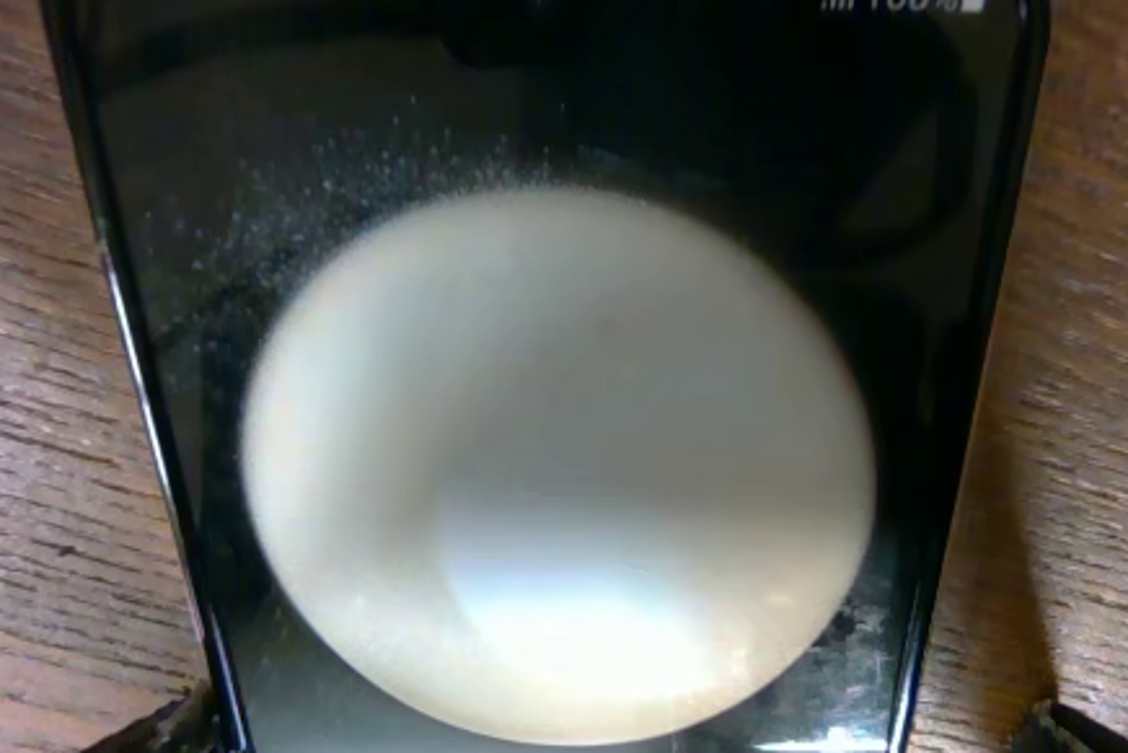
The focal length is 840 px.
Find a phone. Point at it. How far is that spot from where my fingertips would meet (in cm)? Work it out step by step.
Where the fingertips would meet: at (640, 744), depth ≈ 9.5 cm
Phone: at (798, 107), depth ≈ 6.6 cm
Forward = object depth - fingertip depth = 6.6 - 9.5 = -2.9 cm
Right of the fingertips ≈ 1.3 cm
Down from the fingertips ≈ -6.1 cm
Total distance = √(forward² + right² + down²) = √((-2.9)² + 1.3² + (-6.1)²) = 6.9 cm
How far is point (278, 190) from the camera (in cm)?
6.9
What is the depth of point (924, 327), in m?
0.074
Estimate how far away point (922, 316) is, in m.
0.074
